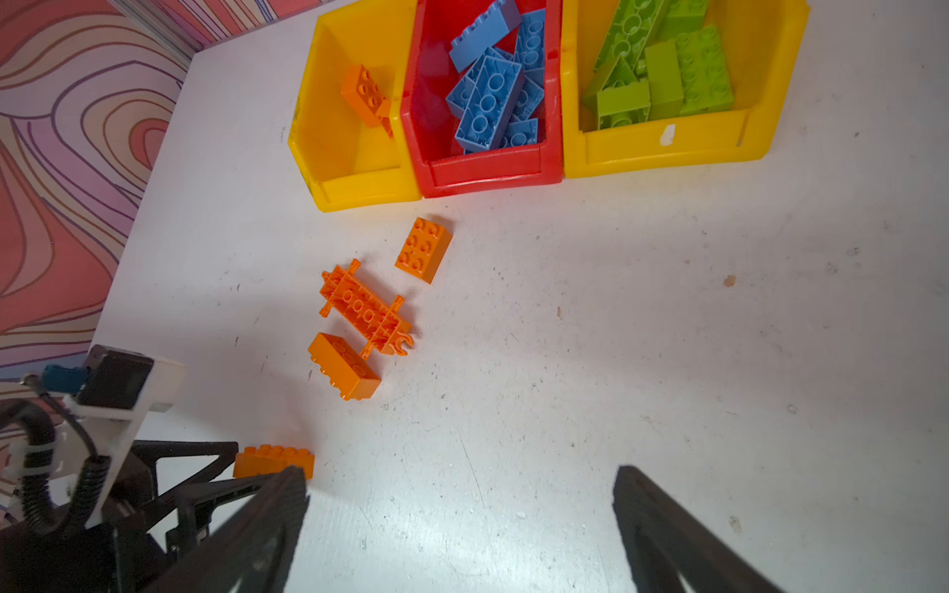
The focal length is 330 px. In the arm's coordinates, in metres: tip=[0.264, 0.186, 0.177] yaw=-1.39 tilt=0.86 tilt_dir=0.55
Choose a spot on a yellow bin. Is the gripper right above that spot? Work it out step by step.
Yellow bin: pixel (369, 193)
Going straight down, the gripper lands at: (541, 440)
Gap right in the picture ≈ -0.137 m
Gap up in the picture ≈ 0.204 m
Picture right, in the arm's axes = (cos(yaw), sin(yaw)) = (cos(-1.39), sin(-1.39)) = (0.180, -0.984)
Picture up, in the arm's axes = (-sin(yaw), cos(yaw)) = (0.984, 0.180)
Move = gap right × picture right + gap up × picture up = -0.137 × (0.180, -0.984) + 0.204 × (0.984, 0.180) = (0.176, 0.172) m
Goal = tip + move = (0.264, 0.186) + (0.176, 0.172) = (0.440, 0.358) m
Length of the move = √(0.176² + 0.172²) = 0.246 m
Lined up (within 0.02 m)? 0.246 ≥ 0.02, so no
